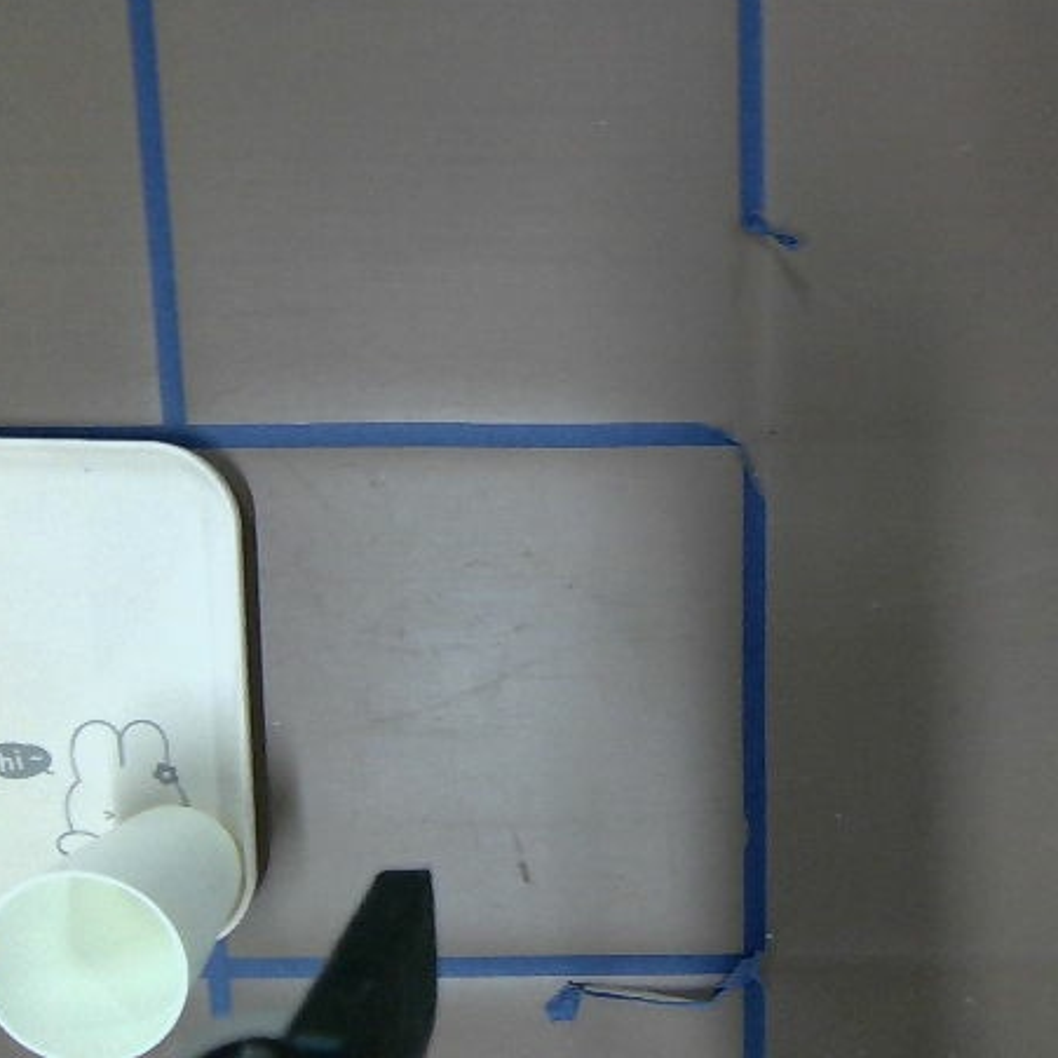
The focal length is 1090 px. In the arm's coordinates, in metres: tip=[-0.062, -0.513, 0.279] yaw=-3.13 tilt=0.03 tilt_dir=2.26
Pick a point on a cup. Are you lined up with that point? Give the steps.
Cup: pixel (92, 951)
Where the gripper would land: (714, 545)
Offset right in the image ≈ -0.230 m
Offset up in the image ≈ -0.130 m
Image right, in the arm's axes = (cos(yaw), sin(yaw)) = (cos(-3.13), sin(-3.13)) = (-1.000, -0.012)
Image up, in the arm's axes = (-sin(yaw), cos(yaw)) = (0.012, -1.000)
Move = offset right × image right + offset up × image up = -0.230 × (-1.000, -0.012) + (-0.130) × (0.012, -1.000) = (0.228, 0.133) m
Goal = tip + move = (-0.062, -0.513) + (0.228, 0.133) = (0.166, -0.380) m
Distance to move = √(0.228² + 0.133²) = 0.264 m
Lined up (within 0.02 m)? 0.264 ≥ 0.02, so no
